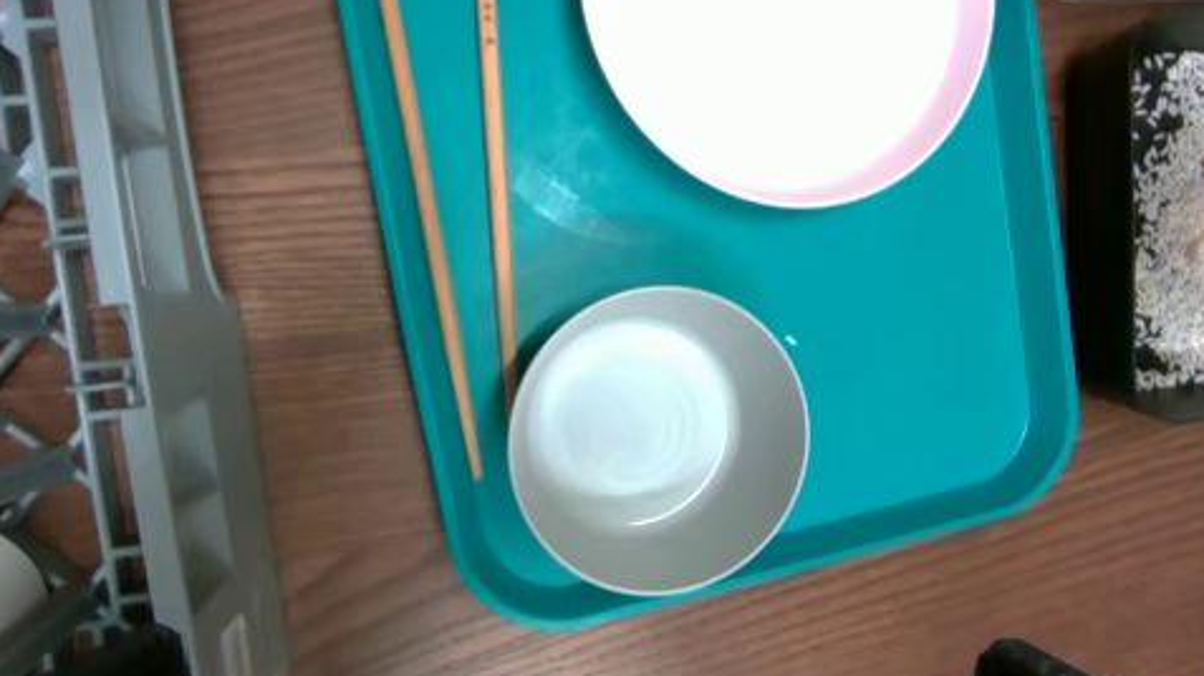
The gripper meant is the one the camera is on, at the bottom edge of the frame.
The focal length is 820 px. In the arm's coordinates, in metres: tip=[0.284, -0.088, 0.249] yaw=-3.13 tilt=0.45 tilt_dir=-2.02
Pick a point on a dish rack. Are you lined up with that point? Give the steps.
Dish rack: pixel (84, 162)
Spot straight below the gripper: (453, 428)
Error right in the picture ≈ -0.105 m
Error up in the picture ≈ 0.085 m
Picture right, in the arm's axes = (cos(yaw), sin(yaw)) = (cos(-3.13), sin(-3.13)) = (-1.000, -0.012)
Picture up, in the arm's axes = (-sin(yaw), cos(yaw)) = (0.012, -1.000)
Move = error right × picture right + error up × picture up = -0.105 × (-1.000, -0.012) + 0.085 × (0.012, -1.000) = (0.106, -0.084) m
Target = tip + move = (0.284, -0.088) + (0.106, -0.084) = (0.390, -0.172) m
Distance to move = √(0.106² + (-0.084)²) = 0.135 m
Lined up (within 0.02 m)? 0.135 ≥ 0.02, so no
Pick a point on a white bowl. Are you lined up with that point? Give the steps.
White bowl: pixel (791, 39)
Spot straight below the gripper: (453, 428)
Error right in the picture ≈ 0.145 m
Error up in the picture ≈ 0.169 m
Picture right, in the arm's axes = (cos(yaw), sin(yaw)) = (cos(-3.13), sin(-3.13)) = (-1.000, -0.012)
Picture up, in the arm's axes = (-sin(yaw), cos(yaw)) = (0.012, -1.000)
Move = error right × picture right + error up × picture up = 0.145 × (-1.000, -0.012) + 0.169 × (0.012, -1.000) = (-0.143, -0.171) m
Target = tip + move = (0.284, -0.088) + (-0.143, -0.171) = (0.141, -0.259) m
Distance to move = √((-0.143)² + (-0.171)²) = 0.223 m
Lined up (within 0.02 m)? 0.223 ≥ 0.02, so no
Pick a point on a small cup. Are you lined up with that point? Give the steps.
Small cup: pixel (662, 417)
Spot straight below the gripper: (453, 428)
Error right in the picture ≈ 0.090 m
Error up in the picture ≈ 0.003 m
Picture right, in the arm's axes = (cos(yaw), sin(yaw)) = (cos(-3.13), sin(-3.13)) = (-1.000, -0.012)
Picture up, in the arm's axes = (-sin(yaw), cos(yaw)) = (0.012, -1.000)
Move = error right × picture right + error up × picture up = 0.090 × (-1.000, -0.012) + 0.003 × (0.012, -1.000) = (-0.090, -0.004) m
Target = tip + move = (0.284, -0.088) + (-0.090, -0.004) = (0.194, -0.092) m
Distance to move = √((-0.090)² + (-0.004)²) = 0.090 m
Lined up (within 0.02 m)? 0.090 ≥ 0.02, so no
